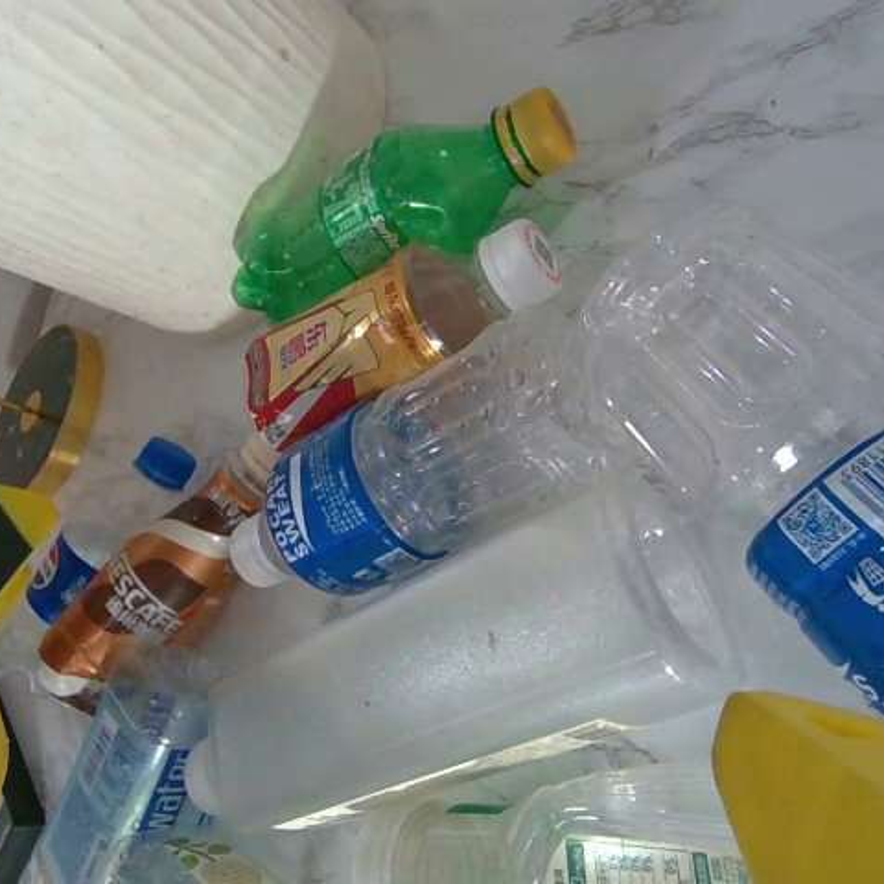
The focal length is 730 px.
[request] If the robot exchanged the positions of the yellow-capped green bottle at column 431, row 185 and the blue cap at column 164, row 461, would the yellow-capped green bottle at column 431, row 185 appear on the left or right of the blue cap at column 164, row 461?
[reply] left
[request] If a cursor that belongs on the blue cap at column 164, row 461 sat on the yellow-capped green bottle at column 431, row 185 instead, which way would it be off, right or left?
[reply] right
